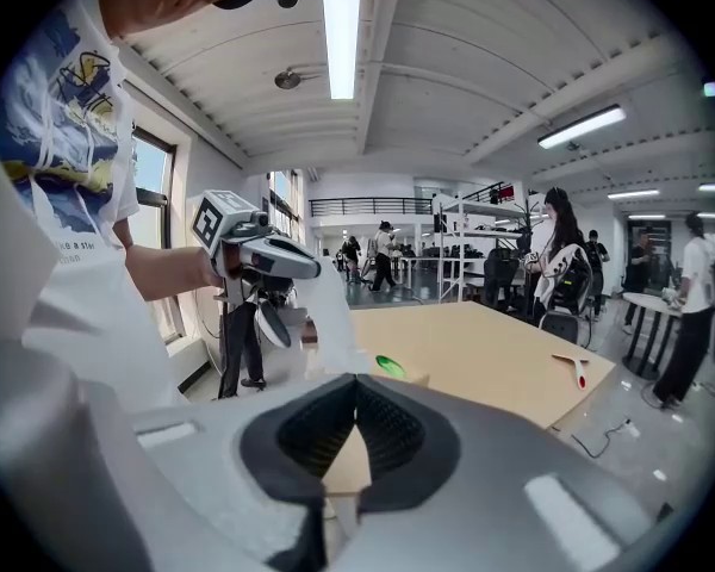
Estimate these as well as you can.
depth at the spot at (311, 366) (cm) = 183.0
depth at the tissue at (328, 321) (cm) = 22.8
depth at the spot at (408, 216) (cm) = 489.9
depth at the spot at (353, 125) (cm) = 191.4
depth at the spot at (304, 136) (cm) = 204.8
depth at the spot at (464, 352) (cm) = 58.9
